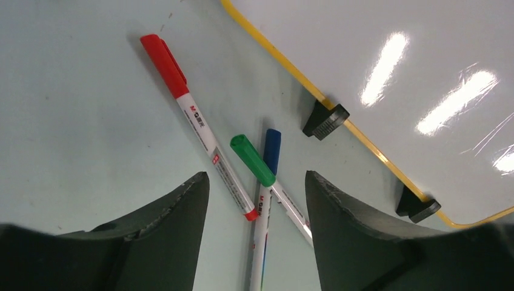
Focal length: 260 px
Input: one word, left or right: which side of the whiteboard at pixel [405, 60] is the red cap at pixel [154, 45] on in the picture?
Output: left
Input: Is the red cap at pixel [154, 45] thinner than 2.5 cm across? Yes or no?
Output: yes
